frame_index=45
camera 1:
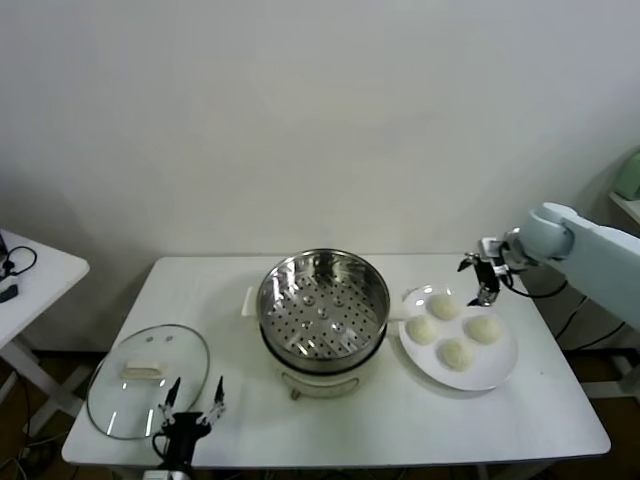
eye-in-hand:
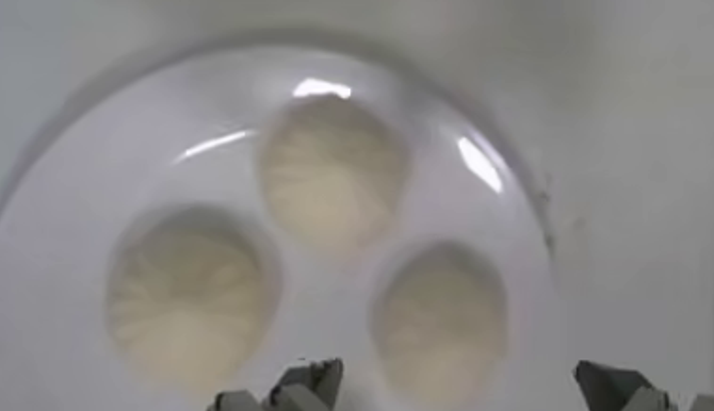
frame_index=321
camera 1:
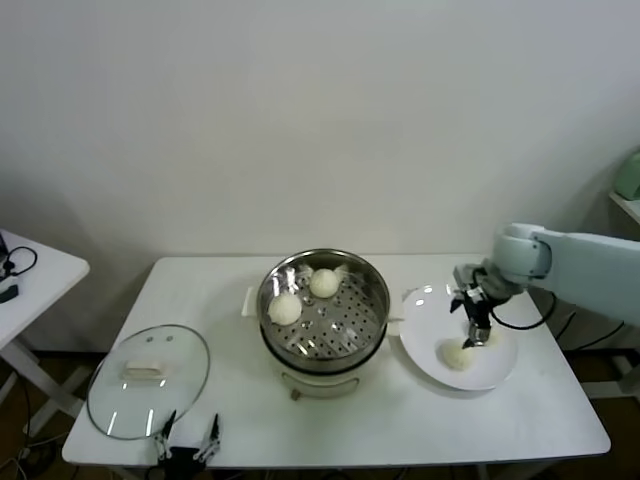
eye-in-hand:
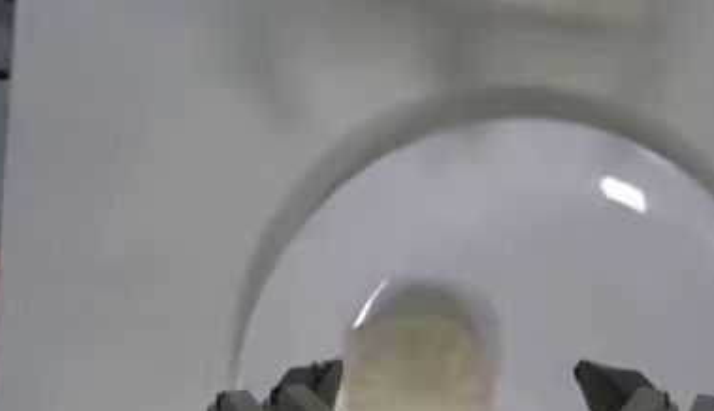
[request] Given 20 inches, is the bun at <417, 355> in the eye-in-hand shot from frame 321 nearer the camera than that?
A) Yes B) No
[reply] A
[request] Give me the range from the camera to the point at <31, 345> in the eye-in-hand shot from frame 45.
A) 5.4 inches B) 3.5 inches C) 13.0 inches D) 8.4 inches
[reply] C
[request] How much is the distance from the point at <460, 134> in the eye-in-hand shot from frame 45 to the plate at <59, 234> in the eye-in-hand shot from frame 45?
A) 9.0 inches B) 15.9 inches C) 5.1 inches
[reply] A
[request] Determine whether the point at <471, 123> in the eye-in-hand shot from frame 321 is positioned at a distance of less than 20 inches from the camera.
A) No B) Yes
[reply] B
